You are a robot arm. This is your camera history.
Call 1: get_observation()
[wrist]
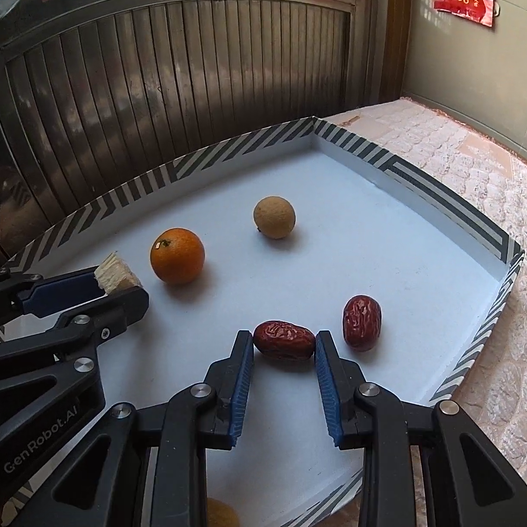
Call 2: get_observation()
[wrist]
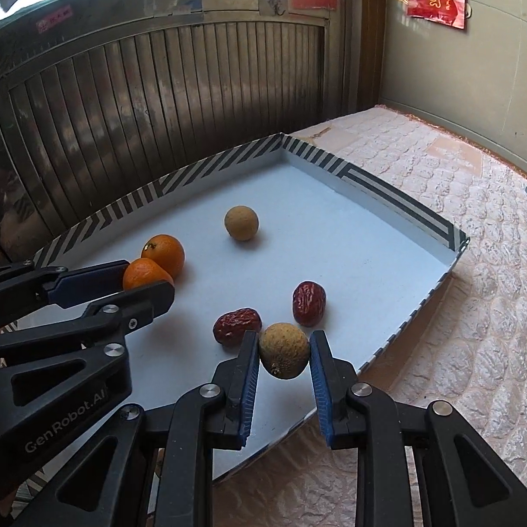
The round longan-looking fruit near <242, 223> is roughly 1.0 in across.
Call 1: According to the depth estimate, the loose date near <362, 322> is 4.7 in from the camera.
